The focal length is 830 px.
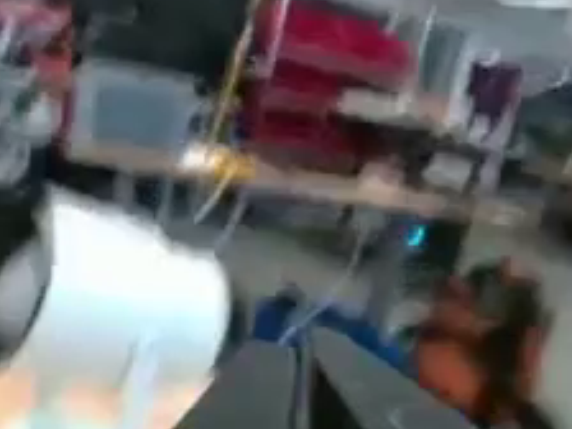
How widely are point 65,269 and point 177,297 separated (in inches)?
3.41

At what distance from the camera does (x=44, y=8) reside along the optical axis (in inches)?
88.13

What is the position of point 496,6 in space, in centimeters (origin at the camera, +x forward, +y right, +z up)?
(536.6, 132.0, 131.7)

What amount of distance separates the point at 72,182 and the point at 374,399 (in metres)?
2.436

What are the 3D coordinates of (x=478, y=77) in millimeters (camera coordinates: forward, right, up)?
(4979, 1121, 803)

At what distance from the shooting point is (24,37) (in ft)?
7.243

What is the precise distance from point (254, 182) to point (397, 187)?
0.822m

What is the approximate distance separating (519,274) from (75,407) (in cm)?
259.2

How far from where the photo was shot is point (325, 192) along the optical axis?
275.2cm

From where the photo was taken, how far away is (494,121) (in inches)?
194.10

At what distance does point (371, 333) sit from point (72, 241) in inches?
107.06

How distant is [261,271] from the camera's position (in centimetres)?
402.5

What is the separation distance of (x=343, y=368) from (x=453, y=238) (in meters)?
4.041

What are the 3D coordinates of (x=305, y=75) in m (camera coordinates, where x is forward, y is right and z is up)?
(4.707, 0.099, 0.784)

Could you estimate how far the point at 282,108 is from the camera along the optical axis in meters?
4.626

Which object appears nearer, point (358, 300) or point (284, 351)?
point (284, 351)

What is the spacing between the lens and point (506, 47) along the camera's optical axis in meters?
5.388

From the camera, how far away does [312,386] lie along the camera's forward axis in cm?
9.4

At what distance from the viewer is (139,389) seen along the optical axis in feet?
1.604
